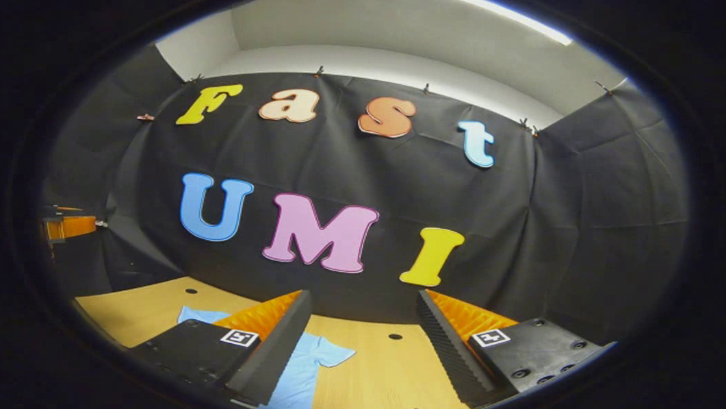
From the viewpoint of this photo, the point at x=508, y=262 is 72.2 centimetres away.
From the look of it, the point at x=472, y=275 is 73.6 centimetres from the camera.
The z-distance from the camera to the point at x=344, y=88 is 70.3 centimetres.
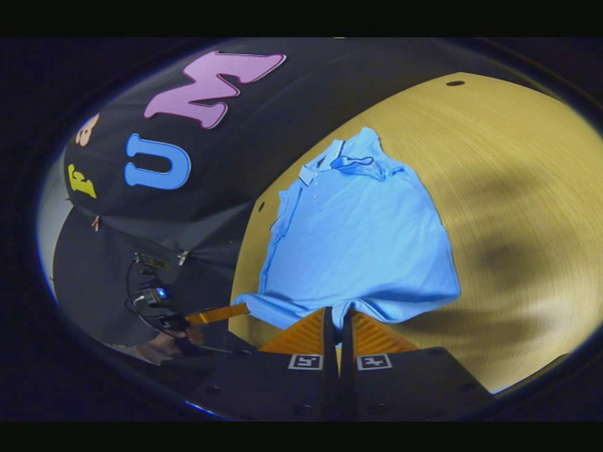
From the viewpoint of this photo, the point at x=487, y=199 is 11.1 centimetres away.
From the look of it, the point at x=380, y=251 is 21.5 centimetres from the camera.
The z-distance from the camera to the point at x=242, y=140 is 55.7 centimetres.
